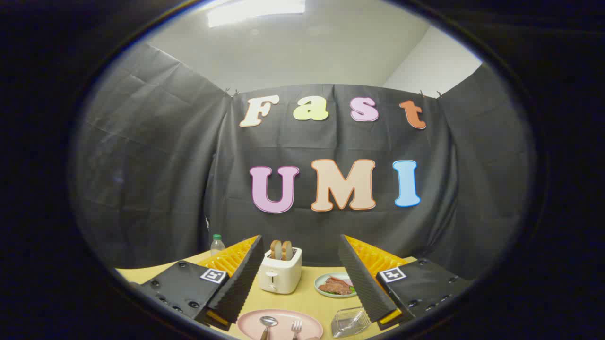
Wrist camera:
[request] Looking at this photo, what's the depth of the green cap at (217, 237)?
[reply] 45.3 cm
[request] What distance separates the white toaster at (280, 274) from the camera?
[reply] 38.3 cm
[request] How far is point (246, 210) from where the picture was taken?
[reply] 84.6 cm
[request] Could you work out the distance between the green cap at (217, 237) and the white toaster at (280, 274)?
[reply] 26.8 cm
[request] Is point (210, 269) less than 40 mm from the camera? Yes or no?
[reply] no
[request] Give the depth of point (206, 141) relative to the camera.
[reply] 93.4 cm
